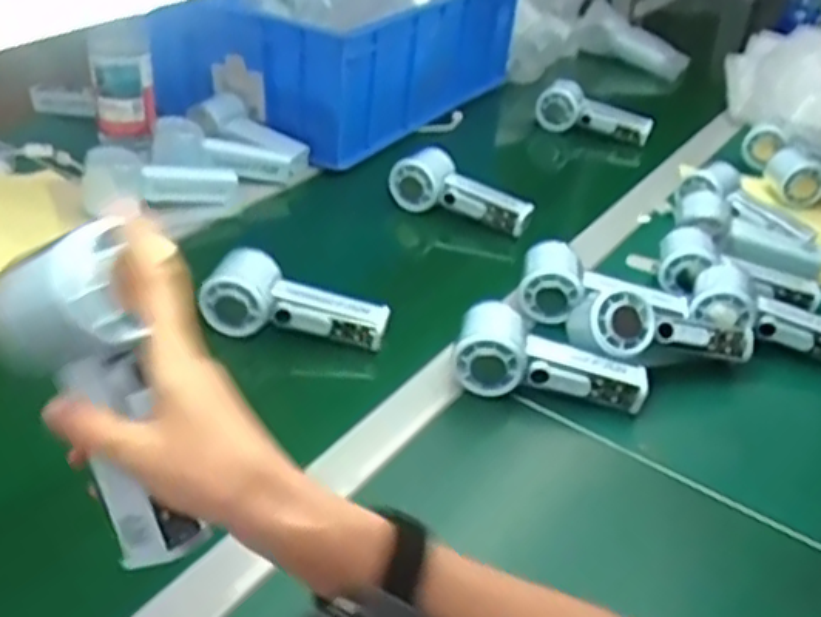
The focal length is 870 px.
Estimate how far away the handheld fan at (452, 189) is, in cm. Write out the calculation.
Opposite edges: (394, 163), (518, 238)
Physical span ≈ 15.6 cm
Span in pixels = √((518 - 394)² + (238 - 163)²) = 145 px
Distance = focal length · physical span / span in pixels = 870 · 15.6 / 145 = 93.6 cm
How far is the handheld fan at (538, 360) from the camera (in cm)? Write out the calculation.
Opposite edges: (459, 332), (637, 413)
Physical span ≈ 15.5 cm
Span in pixels = √((637 - 459)² + (413 - 332)²) = 196 px
Distance = focal length · physical span / span in pixels = 870 · 15.5 / 196 = 68.8 cm
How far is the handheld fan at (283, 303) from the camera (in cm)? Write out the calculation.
Opposite edges: (203, 281), (381, 341)
Physical span ≈ 16.0 cm
Span in pixels = √((381 - 203)² + (341 - 281)²) = 188 px
Distance = focal length · physical span / span in pixels = 870 · 16.0 / 188 = 74.0 cm
